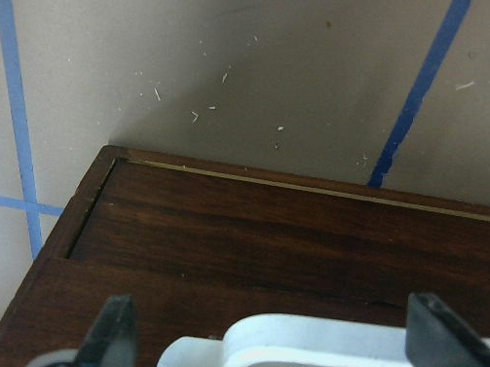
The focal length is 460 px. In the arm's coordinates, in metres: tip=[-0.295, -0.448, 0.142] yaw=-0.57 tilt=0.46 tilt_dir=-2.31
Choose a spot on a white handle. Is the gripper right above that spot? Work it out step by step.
White handle: pixel (327, 348)
Spot straight below the gripper: (280, 99)
Offset right in the picture ≈ 0.021 m
Offset up in the picture ≈ -0.018 m
Picture right, in the arm's axes = (cos(yaw), sin(yaw)) = (cos(-0.57), sin(-0.57)) = (0.842, -0.540)
Picture up, in the arm's axes = (-sin(yaw), cos(yaw)) = (0.540, 0.842)
Move = offset right × picture right + offset up × picture up = 0.021 × (0.842, -0.540) + (-0.018) × (0.540, 0.842) = (0.008, -0.026) m
New position = tip + move = (-0.295, -0.448) + (0.008, -0.026) = (-0.287, -0.474) m
Distance to move = √(0.008² + (-0.026)²) = 0.027 m
Lined up (within 0.02 m)? 0.027 ≥ 0.02, so no
